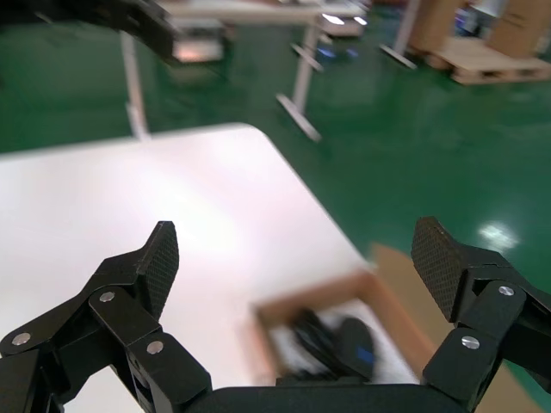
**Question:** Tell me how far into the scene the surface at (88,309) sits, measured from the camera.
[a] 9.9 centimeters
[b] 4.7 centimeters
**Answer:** [a] 9.9 centimeters

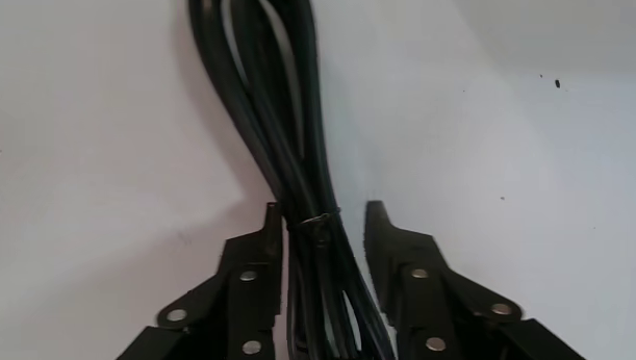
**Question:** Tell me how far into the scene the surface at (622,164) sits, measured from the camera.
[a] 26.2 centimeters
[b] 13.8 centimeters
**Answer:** [a] 26.2 centimeters

